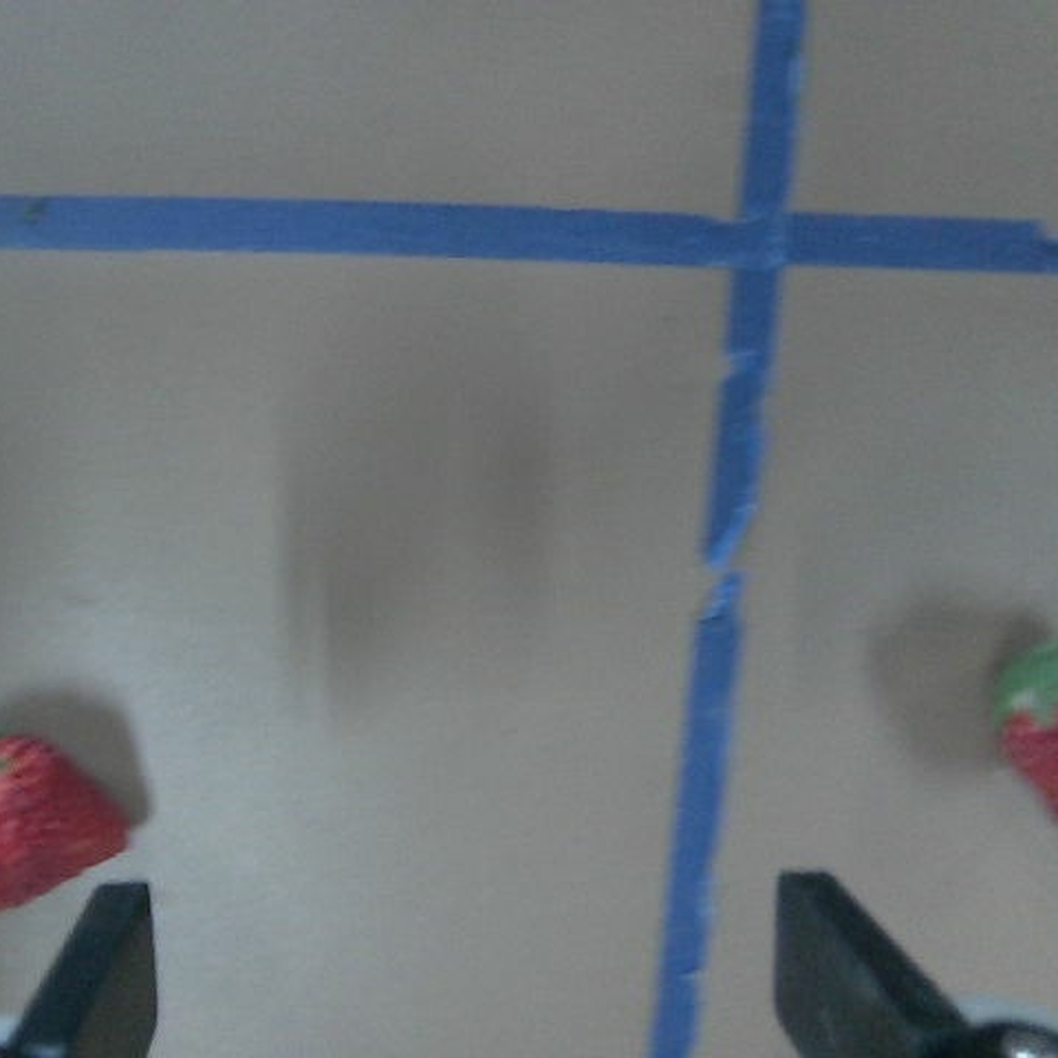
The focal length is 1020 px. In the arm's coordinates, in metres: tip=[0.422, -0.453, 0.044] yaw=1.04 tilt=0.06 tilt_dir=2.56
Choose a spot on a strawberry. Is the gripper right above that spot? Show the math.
Strawberry: pixel (12, 821)
Spot straight below the gripper: (442, 809)
Error right in the image ≈ -0.077 m
Error up in the image ≈ 0.007 m
Image right, in the arm's axes = (cos(yaw), sin(yaw)) = (cos(1.04), sin(1.04)) = (0.506, 0.862)
Image up, in the arm's axes = (-sin(yaw), cos(yaw)) = (-0.862, 0.506)
Move = error right × image right + error up × image up = -0.077 × (0.506, 0.862) + 0.007 × (-0.862, 0.506) = (-0.045, -0.063) m
Target = tip + move = (0.422, -0.453) + (-0.045, -0.063) = (0.377, -0.516) m
Distance to move = √((-0.045)² + (-0.063)²) = 0.077 m
Lined up (within 0.02 m)? 0.077 ≥ 0.02, so no
